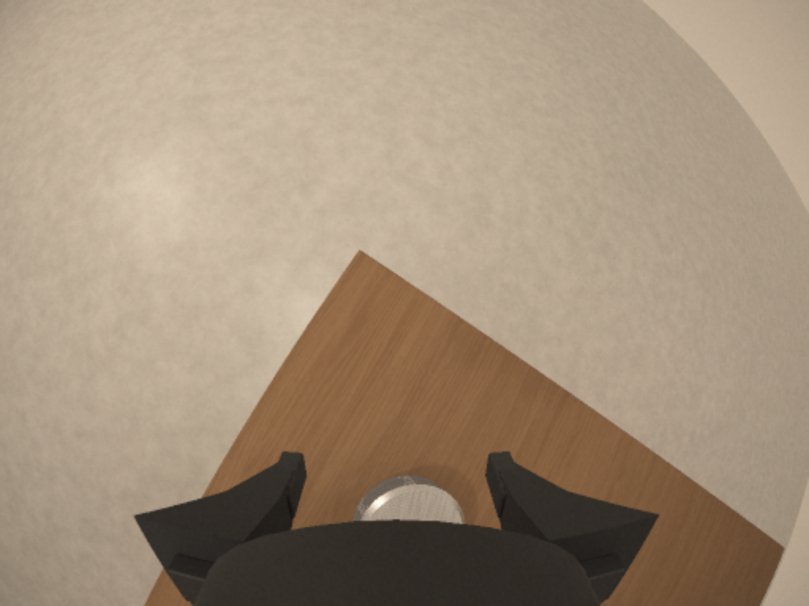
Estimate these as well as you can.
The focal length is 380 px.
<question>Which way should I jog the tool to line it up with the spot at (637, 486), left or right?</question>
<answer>Right</answer>
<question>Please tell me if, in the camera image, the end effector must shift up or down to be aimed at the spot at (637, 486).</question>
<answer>Down</answer>
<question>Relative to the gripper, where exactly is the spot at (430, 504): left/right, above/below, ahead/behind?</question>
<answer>Right by 2.4 centimetres, down by 12.8 centimetres, forward by 10.6 centimetres</answer>
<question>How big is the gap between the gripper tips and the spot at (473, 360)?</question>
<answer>21.1 centimetres</answer>
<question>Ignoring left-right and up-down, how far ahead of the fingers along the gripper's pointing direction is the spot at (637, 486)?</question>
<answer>16.9 centimetres</answer>
